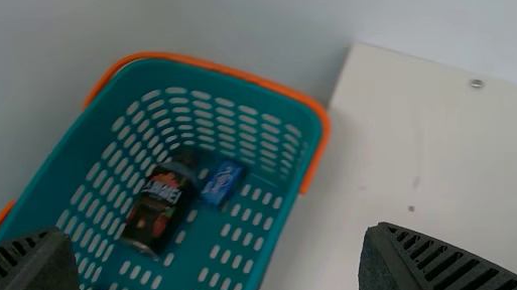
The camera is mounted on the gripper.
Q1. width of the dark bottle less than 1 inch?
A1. no

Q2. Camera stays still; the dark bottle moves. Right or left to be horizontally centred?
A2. right

